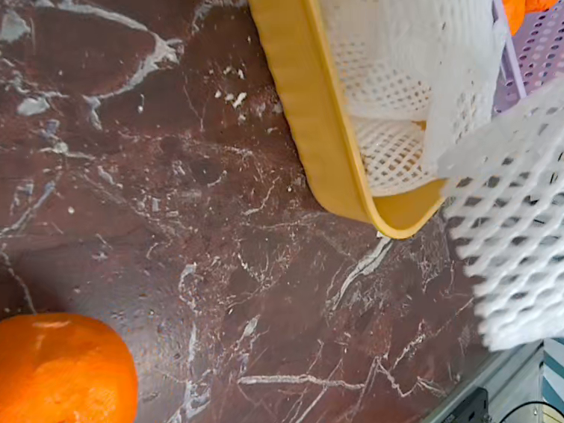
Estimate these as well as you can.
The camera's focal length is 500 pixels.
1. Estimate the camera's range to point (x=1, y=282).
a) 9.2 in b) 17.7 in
a
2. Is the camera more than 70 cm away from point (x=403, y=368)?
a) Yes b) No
b
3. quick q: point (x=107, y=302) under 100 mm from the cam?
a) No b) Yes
a
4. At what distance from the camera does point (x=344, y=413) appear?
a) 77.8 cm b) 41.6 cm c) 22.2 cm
b
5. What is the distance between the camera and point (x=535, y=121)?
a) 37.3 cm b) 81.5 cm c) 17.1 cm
c
